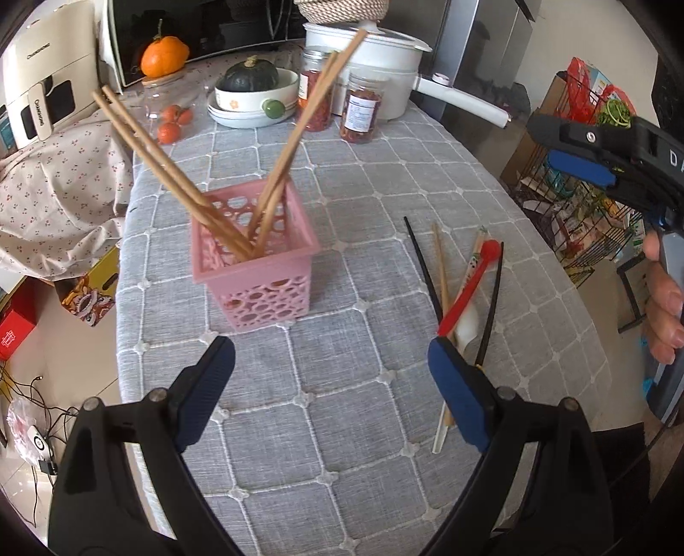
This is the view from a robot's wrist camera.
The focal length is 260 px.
The distance separating point (324, 226) and the pink basket at (252, 274) is roughly 15 centimetres.
The photo places the pink basket at (252, 274) at a depth of 15 centimetres.
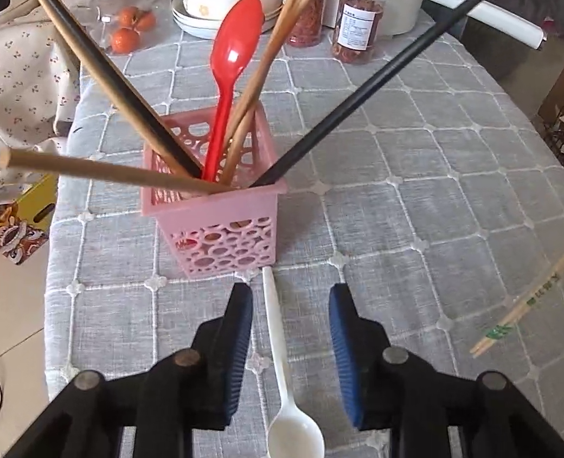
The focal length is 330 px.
The distance separating the red spoon at (230, 53) and the pink basket at (223, 216) is roughly 9 centimetres.
The photo places the pink basket at (223, 216) at a depth of 18 centimetres.
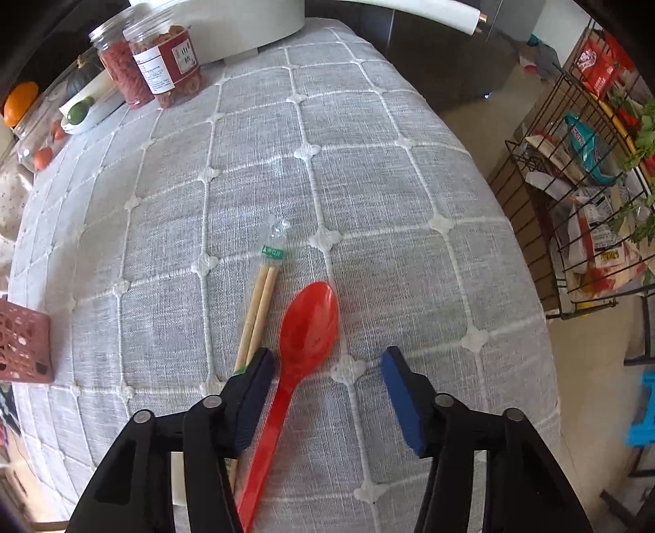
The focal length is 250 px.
The distance separating the red spoon at (305, 340) and point (345, 133) is roughly 14 centimetres.
The photo places the red spoon at (305, 340) at a depth of 12 centimetres.
